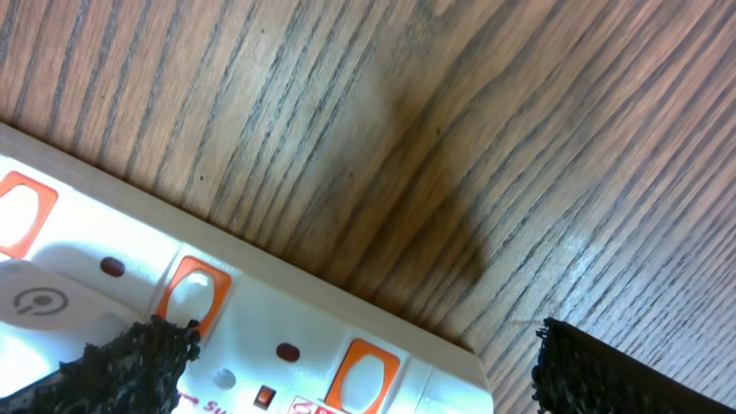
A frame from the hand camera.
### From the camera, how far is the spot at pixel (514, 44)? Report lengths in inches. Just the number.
4.1

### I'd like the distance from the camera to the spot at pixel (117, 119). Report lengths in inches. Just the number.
4.6

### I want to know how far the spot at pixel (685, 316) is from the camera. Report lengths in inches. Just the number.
4.7

